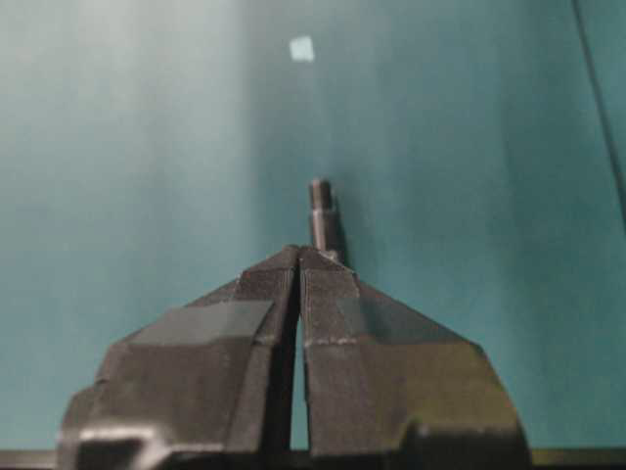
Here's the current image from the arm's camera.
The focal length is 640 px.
the spot at pixel (x=121, y=180) depth estimate: 32.7 centimetres.
the spot at pixel (x=530, y=102) → the spot at pixel (x=195, y=43) length: 18.1 centimetres.
range to the spot at pixel (x=195, y=43): 33.9 centimetres.
